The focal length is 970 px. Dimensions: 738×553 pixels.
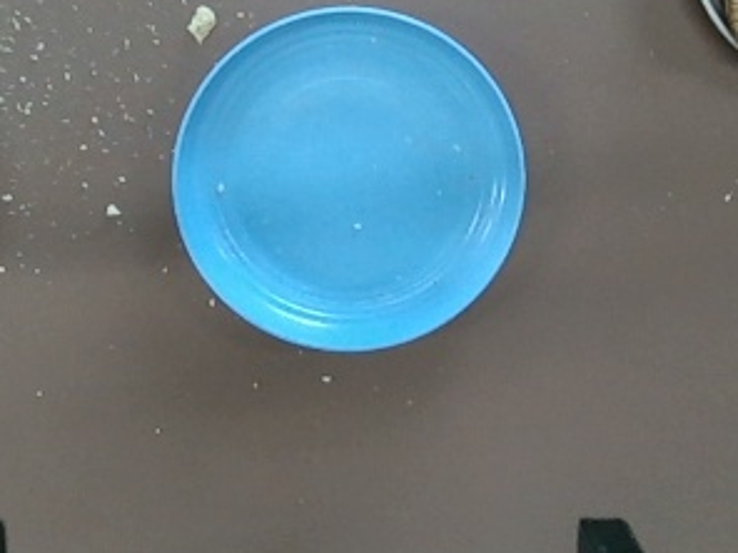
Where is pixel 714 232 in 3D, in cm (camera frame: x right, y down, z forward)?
(20.7, -2.7, 58.2)

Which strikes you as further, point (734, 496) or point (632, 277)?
point (734, 496)

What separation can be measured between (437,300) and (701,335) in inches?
6.64

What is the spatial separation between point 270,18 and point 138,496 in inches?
12.17

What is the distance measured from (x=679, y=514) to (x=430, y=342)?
0.658 ft

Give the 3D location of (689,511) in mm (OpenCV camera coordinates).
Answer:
(205, 149, 637)

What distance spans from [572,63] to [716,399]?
23.2 centimetres

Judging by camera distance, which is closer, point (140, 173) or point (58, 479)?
point (140, 173)

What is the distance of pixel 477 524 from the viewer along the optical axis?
0.64 meters

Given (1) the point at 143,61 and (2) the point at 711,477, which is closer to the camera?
(1) the point at 143,61

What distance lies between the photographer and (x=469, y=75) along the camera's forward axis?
0.53m

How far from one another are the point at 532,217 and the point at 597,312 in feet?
0.24

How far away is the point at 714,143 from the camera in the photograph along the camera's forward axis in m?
0.57

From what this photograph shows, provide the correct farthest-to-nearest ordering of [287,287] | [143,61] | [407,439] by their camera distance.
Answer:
[407,439]
[287,287]
[143,61]

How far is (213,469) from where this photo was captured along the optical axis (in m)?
0.62

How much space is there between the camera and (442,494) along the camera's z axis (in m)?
0.63

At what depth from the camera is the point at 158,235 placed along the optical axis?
0.57 m

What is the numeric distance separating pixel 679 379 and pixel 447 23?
0.26 m

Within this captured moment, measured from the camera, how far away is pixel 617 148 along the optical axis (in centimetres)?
56.4

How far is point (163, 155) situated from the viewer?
0.56 m

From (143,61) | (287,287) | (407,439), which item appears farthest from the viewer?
(407,439)

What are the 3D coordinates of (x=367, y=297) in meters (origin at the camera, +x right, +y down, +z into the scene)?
(-0.001, 0.011, 0.578)

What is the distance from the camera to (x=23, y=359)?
59.1cm
